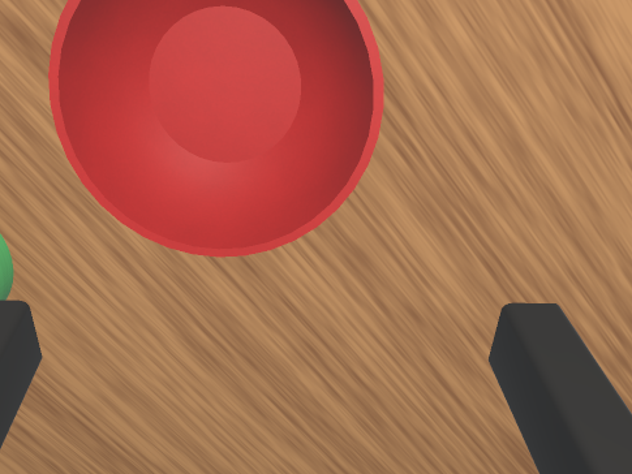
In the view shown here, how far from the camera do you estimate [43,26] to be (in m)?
0.20

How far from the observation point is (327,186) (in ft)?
0.67

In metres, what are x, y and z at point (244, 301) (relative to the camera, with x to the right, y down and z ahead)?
(-0.030, 0.027, 0.250)

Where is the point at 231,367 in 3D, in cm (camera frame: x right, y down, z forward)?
(-3.7, 5.7, 26.3)

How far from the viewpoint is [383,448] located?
0.28 meters

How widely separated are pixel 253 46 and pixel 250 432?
17.0cm

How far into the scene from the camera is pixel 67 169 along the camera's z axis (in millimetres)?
225

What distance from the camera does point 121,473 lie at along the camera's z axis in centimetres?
28.7

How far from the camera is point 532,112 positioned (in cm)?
22.3

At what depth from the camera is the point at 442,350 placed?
0.26 metres

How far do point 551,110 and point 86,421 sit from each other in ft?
0.76

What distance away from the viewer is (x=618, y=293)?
0.25 metres
